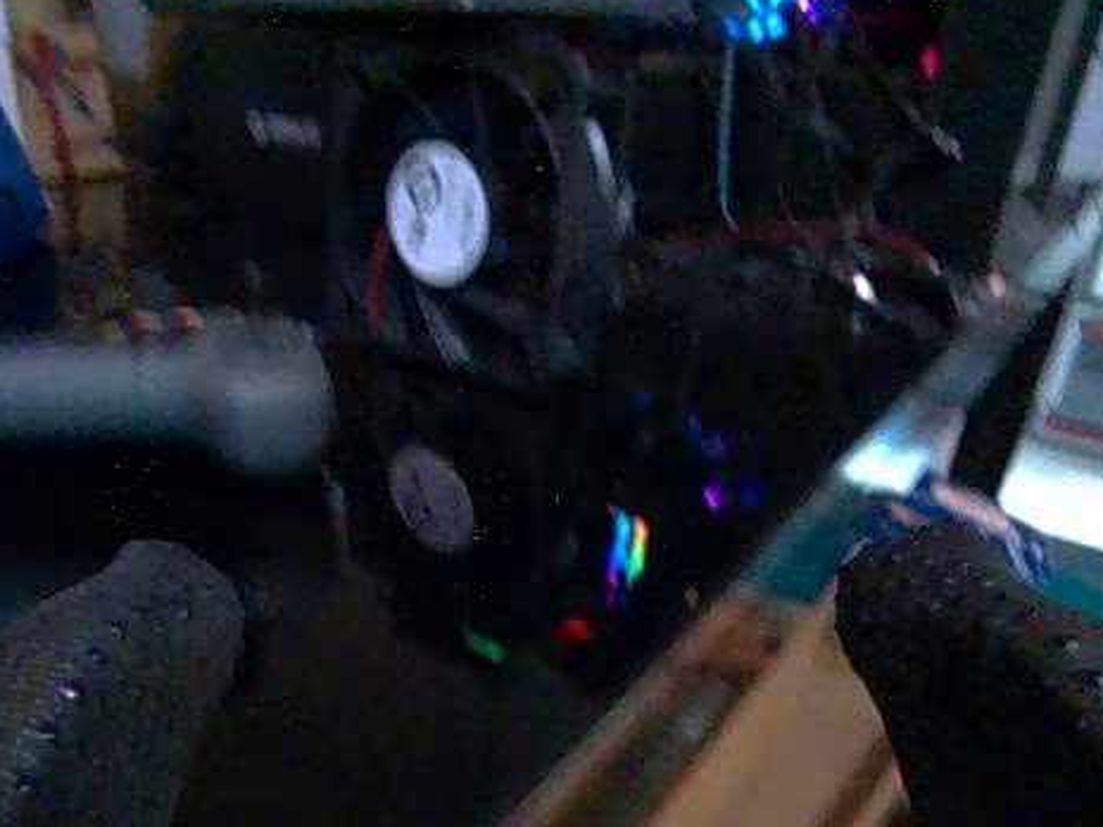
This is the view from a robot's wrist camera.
For the computer fans at (438, 210), the width is 124 millimetres.
Seen from the camera, the computer fans at (438, 210) lies at a depth of 385 millimetres.
